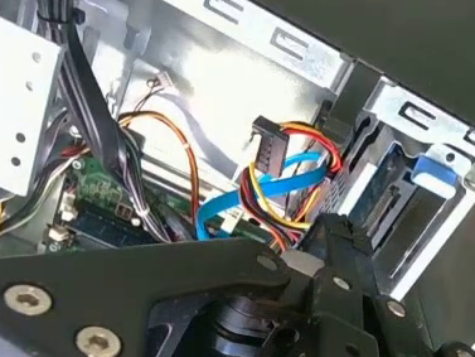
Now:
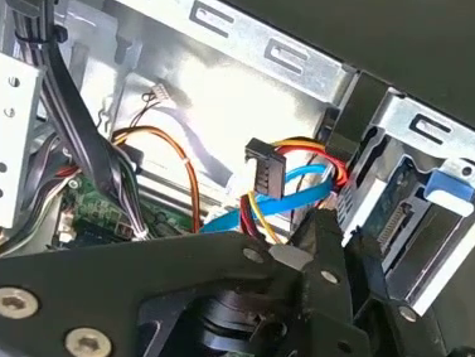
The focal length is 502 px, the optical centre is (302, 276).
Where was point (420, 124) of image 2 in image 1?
[408, 111]
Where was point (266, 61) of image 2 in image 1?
[271, 47]
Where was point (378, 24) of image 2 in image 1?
[373, 18]
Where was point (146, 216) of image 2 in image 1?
[148, 196]
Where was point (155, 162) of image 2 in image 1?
[156, 146]
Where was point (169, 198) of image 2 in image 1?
[168, 182]
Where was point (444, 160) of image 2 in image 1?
[429, 146]
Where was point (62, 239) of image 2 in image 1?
[64, 217]
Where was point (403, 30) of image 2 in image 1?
[396, 24]
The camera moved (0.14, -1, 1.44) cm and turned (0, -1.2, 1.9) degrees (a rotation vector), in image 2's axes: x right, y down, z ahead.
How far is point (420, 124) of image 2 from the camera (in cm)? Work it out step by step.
Same point in image 1: (408, 111)
Lens distortion: small
Without the rotation = (408, 111) rotated by (0, 1.2, -1.9) degrees = (413, 107)
Disparity in y = 107 − 124 = -17 px
Pixels from centre = 107 − 276 = -169 px
Depth = (focal length × move down − pixels from centre × move ahead) ÷ disparity = (502 × (-1) − (-169) × 1.44) ÷ (-17) = (-502 − (-243.36)) ÷ (-17) = -258.64 ÷ (-17) = 15.2 cm
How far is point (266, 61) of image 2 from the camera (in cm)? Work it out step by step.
Same point in image 1: (271, 47)
Lens distortion: small
Without the rotation = (271, 47) rotated by (0, 1.2, -1.9) degrees = (274, 48)
Disparity in y = 48 − 61 = -13 px
Pixels from centre = 48 − 276 = -228 px
Depth = (focal length × move down − pixels from centre × move ahead) ÷ disparity = (502 × (-1) − (-228) × 1.44) ÷ (-13) = (-502 − (-328.32)) ÷ (-13) = -173.68 ÷ (-13) = 13.4 cm
